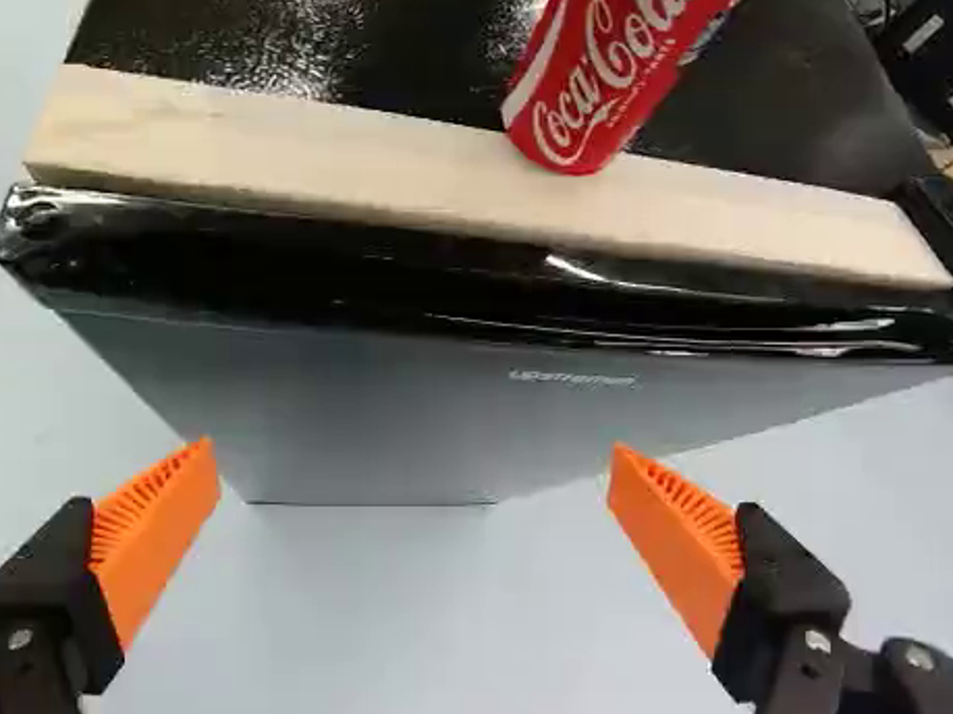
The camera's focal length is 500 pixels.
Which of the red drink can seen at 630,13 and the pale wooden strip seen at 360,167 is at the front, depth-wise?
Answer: red drink can
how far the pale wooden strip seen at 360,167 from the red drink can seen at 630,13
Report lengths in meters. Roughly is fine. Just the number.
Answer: 0.11
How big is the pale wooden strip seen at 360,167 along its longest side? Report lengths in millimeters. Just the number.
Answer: 433
